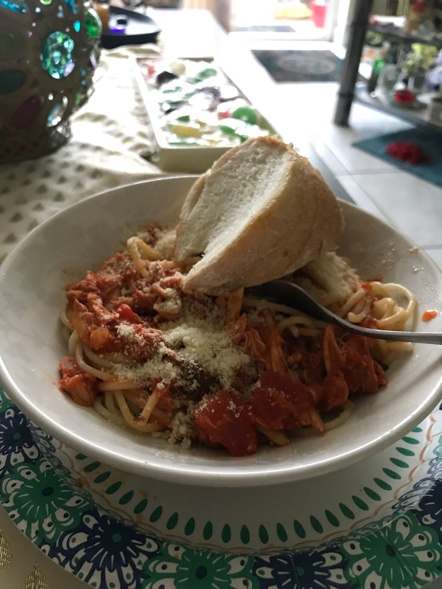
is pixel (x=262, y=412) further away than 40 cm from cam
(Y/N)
N.
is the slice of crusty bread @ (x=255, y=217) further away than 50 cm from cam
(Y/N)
N.
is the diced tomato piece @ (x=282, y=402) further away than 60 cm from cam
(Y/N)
N.
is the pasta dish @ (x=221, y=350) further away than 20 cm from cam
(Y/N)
Y.
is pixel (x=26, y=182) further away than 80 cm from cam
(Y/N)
N.
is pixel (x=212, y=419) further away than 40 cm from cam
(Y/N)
N.
